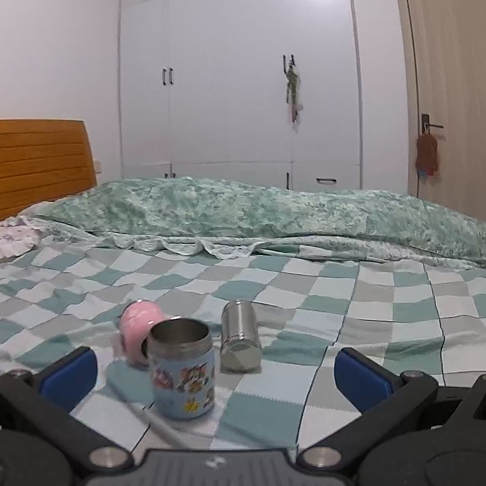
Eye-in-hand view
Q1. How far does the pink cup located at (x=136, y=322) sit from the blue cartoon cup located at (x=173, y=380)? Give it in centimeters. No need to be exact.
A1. 17 centimeters

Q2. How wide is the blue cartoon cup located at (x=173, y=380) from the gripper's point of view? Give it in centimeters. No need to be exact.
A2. 8 centimeters

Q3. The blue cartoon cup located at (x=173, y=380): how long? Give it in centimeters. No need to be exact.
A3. 13 centimeters

